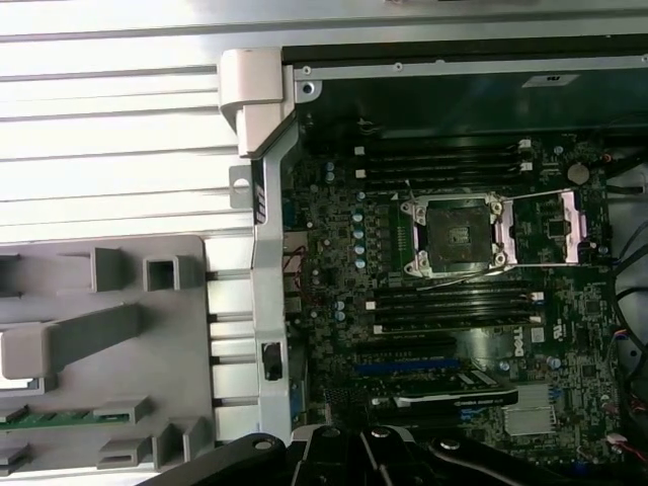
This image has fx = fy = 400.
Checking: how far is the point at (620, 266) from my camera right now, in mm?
343
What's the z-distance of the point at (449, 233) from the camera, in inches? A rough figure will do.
14
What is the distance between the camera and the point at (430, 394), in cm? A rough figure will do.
29
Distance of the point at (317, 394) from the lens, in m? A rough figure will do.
0.36
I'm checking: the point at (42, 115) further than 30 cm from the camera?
yes
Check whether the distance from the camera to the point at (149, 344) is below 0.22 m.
no
